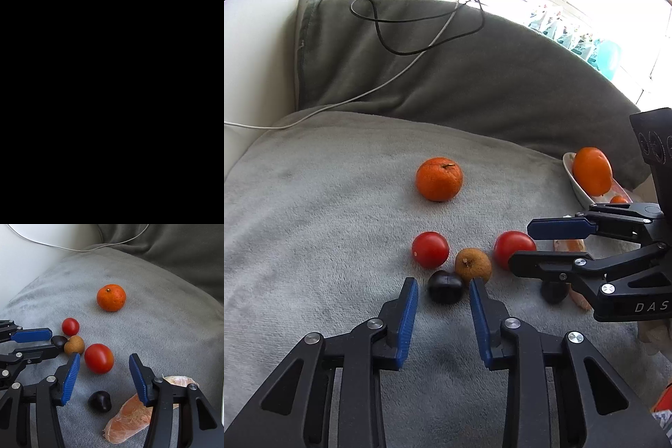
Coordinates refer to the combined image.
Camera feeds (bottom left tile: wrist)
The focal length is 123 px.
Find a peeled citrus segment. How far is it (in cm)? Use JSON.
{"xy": [128, 418], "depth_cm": 8.4}
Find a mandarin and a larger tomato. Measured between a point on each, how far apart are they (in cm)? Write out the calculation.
Mandarin: at (111, 297), depth ≈ 15.8 cm
Larger tomato: at (99, 358), depth ≈ 11.7 cm
Offset across the image ≈ 7.0 cm
Depth offset = 15.8 - 11.7 = 4.1 cm
Distance = √(offset across the image² + depth offset²) = √(7.0² + 4.1²) = 8.1 cm
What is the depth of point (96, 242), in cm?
34.0
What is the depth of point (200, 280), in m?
0.177
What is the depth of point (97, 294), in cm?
17.0
